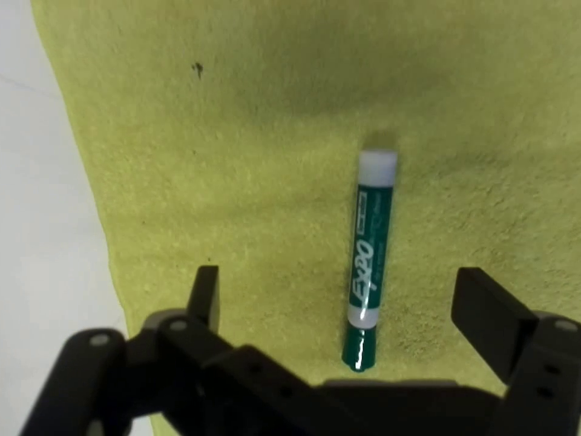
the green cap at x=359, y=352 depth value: 0.258 metres
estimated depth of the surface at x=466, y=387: 0.099 metres
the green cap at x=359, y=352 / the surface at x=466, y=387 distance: 0.164 metres
